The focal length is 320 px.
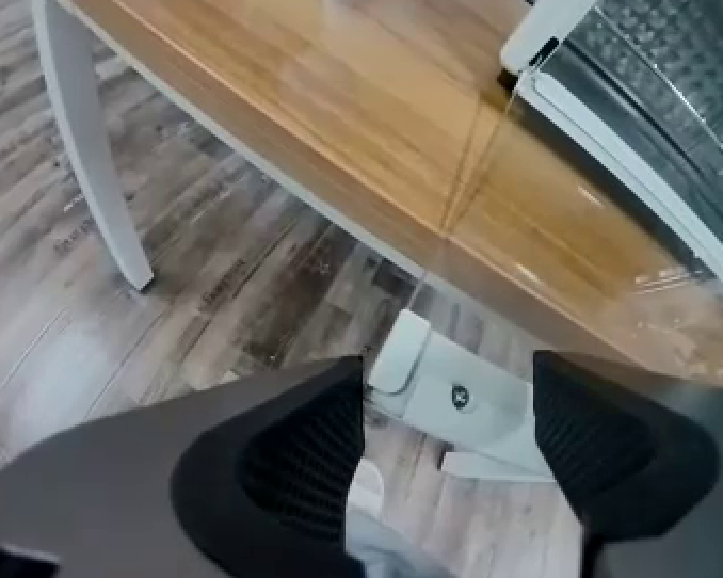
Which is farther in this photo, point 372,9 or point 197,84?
point 372,9

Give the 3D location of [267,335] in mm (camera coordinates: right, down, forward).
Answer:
(-238, 122, 859)

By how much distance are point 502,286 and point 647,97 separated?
44.1cm

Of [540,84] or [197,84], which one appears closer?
[197,84]

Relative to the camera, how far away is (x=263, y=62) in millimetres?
123

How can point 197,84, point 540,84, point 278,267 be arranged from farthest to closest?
point 278,267
point 540,84
point 197,84

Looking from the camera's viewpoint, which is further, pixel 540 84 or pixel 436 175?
pixel 540 84

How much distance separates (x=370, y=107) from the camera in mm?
136

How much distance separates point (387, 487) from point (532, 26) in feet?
3.043

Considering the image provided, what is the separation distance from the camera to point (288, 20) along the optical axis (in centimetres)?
14.3

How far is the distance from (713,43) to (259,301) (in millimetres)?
1055

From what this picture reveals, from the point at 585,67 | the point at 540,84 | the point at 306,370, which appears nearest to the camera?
the point at 306,370

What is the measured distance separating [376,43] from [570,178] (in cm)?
16.1

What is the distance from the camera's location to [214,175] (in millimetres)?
968

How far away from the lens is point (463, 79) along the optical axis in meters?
0.185

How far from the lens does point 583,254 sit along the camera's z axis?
147mm

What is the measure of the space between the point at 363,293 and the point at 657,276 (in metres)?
0.842

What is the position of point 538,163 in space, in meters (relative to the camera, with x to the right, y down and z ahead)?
(0.111, -0.077, 0.171)

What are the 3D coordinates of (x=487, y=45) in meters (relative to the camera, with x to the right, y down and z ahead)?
(0.116, -0.239, 0.240)

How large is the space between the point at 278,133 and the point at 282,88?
0.077ft

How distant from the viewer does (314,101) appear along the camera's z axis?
0.411 ft

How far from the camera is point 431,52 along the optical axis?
0.611 feet

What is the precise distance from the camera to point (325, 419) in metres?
0.079
